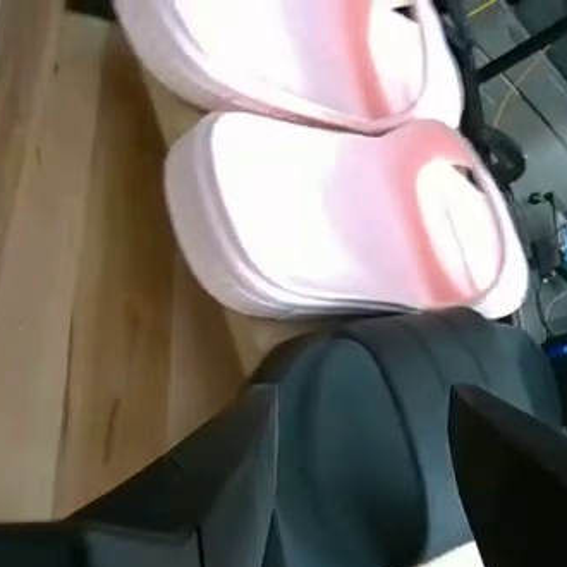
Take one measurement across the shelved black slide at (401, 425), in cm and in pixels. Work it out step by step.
Real span ~ 9.0 cm
Endpoints: (391, 316), (416, 565)
Span in the image = sqrt((416 - 391)**2 + (565 - 316)**2) = 250 px
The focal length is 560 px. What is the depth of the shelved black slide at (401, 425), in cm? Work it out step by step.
Distance from the camera = focal length * real span / span in the image = 560 * 9.0 / 250 = 20.2 cm
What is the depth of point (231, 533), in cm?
6.8
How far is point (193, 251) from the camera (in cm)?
18.6
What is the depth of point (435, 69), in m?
0.284
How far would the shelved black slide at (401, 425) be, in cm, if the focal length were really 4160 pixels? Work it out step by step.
Distance from the camera = focal length * real span / span in the image = 4160 * 9.0 / 250 = 149.8 cm
